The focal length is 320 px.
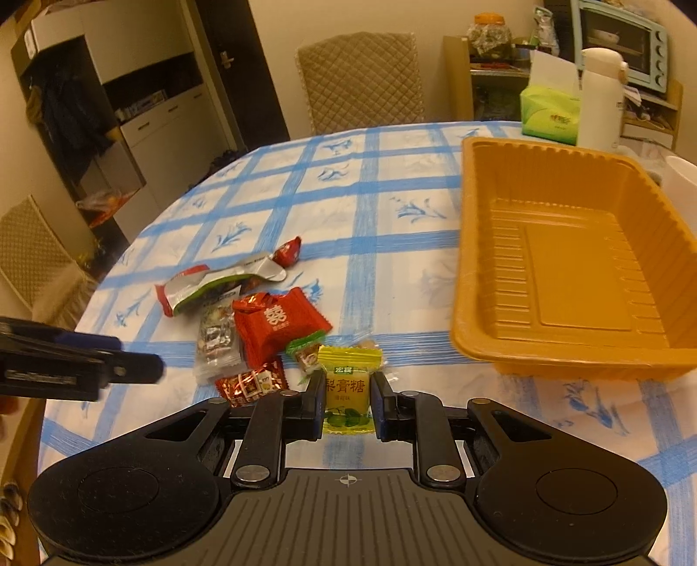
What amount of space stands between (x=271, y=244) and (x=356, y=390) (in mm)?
252

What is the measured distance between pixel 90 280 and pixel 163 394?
1531 mm

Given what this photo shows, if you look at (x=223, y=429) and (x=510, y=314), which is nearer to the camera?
(x=223, y=429)

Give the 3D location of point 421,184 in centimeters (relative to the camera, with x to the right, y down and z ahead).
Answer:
(8.9, -14.2, 37.4)

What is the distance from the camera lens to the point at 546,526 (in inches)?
1.46

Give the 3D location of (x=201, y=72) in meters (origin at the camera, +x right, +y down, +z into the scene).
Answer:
(-1.375, -2.137, 2.264)

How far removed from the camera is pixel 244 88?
2.497 meters

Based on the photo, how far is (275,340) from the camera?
9.04 inches

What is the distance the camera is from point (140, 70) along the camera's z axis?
165.9 centimetres

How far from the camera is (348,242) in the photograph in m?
0.320

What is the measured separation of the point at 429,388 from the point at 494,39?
1174mm

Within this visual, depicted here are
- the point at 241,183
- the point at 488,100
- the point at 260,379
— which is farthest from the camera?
the point at 488,100

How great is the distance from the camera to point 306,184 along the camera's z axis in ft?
1.425

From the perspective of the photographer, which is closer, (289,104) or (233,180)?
(233,180)

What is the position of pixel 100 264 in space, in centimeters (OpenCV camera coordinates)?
(-167.5, -25.3, 173.4)

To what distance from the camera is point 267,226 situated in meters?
0.376

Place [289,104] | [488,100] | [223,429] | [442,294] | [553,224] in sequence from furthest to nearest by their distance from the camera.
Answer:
[289,104] > [488,100] > [553,224] > [442,294] > [223,429]

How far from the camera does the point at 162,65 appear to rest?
73.82 inches

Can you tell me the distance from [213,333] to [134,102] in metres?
2.718

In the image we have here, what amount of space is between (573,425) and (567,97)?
0.511 m

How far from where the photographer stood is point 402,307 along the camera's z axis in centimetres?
25.1

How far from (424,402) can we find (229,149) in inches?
133.62

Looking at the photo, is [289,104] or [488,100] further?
[289,104]
